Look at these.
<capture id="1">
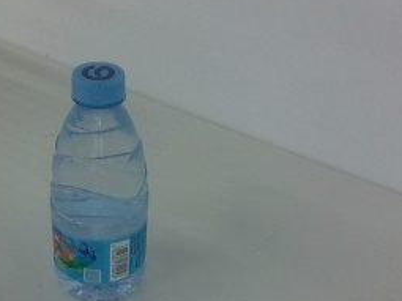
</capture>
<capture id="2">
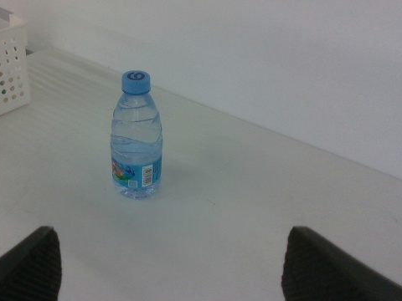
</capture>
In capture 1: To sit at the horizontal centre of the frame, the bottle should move right.
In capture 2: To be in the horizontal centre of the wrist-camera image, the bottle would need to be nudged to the right.
